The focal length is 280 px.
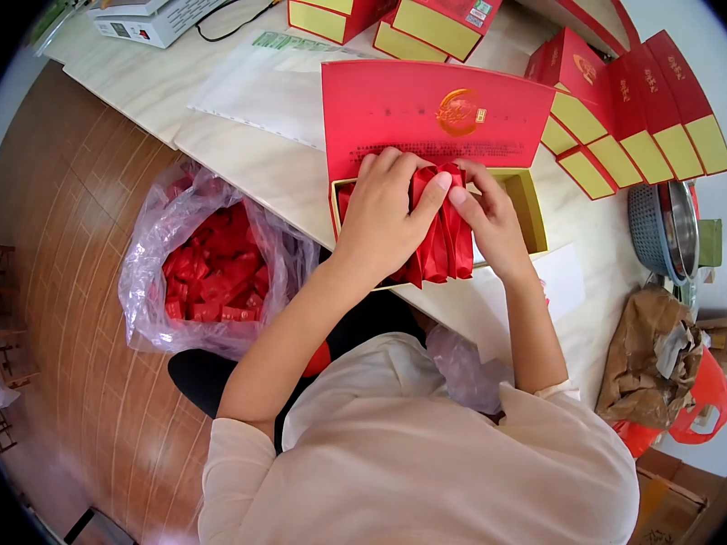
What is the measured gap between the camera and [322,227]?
341 mm

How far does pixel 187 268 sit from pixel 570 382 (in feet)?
2.918

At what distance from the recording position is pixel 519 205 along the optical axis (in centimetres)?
34.7

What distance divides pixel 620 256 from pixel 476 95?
0.505 m

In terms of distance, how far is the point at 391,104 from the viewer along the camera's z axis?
0.727 feet

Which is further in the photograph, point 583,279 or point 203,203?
point 203,203

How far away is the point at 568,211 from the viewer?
392mm

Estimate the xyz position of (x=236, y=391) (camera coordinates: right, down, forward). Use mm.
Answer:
(-133, 122, 250)

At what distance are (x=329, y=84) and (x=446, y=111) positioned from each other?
116mm

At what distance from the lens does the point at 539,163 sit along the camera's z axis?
1.293 ft

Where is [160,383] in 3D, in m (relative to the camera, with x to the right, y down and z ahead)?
(-0.865, 0.462, 0.885)

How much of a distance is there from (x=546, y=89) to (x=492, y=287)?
10.88 inches

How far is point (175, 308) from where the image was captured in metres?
0.660

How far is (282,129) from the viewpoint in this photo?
33.0 centimetres

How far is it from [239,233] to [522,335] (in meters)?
0.707

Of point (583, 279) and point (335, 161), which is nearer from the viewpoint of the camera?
point (335, 161)

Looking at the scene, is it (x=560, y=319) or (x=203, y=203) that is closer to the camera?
(x=560, y=319)

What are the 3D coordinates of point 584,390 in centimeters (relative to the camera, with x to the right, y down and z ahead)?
(43.5, 23.7, 38.9)

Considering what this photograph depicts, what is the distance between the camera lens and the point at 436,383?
0.462 meters

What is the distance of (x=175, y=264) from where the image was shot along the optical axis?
689 mm

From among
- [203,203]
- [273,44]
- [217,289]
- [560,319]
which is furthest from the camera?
[217,289]

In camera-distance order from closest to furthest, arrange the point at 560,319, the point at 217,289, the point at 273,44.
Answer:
the point at 273,44
the point at 560,319
the point at 217,289

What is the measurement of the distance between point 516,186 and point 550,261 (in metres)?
0.143
